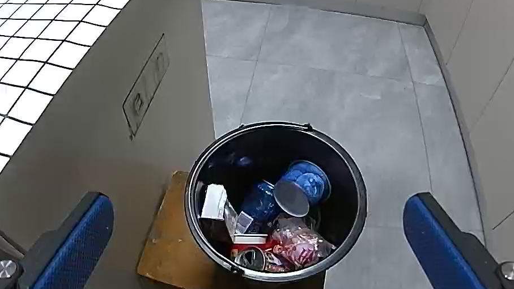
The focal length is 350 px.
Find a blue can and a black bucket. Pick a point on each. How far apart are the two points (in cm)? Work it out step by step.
Blue can: pixel (302, 173), depth ≈ 52.1 cm
Black bucket: pixel (270, 144), depth ≈ 54.3 cm
Difference across the image ≈ 6.3 cm
Depth difference = 54.3 - 52.1 = 2.2 cm
Total distance = √(difference across the image² + depth difference²) = √(6.3² + 2.2²) = 6.7 cm
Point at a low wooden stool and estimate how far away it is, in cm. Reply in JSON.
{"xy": [173, 259], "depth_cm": 60.1}
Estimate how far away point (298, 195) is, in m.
0.509
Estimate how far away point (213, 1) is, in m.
2.051
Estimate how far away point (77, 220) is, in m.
0.089
